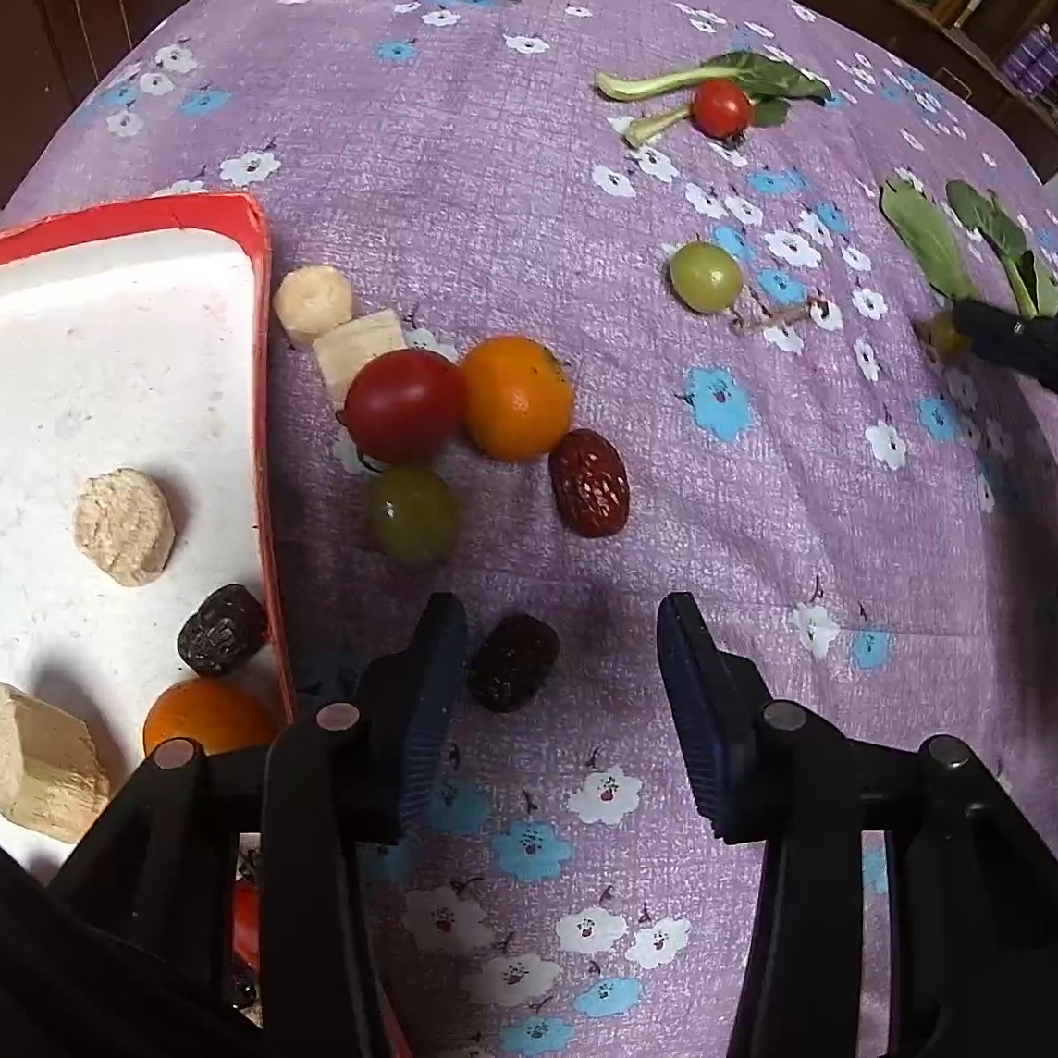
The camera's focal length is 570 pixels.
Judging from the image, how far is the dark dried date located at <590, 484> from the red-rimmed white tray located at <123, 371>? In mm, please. 155
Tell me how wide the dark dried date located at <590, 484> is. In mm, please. 21
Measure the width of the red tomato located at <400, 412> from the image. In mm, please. 29
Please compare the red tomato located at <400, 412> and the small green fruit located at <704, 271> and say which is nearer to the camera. red tomato
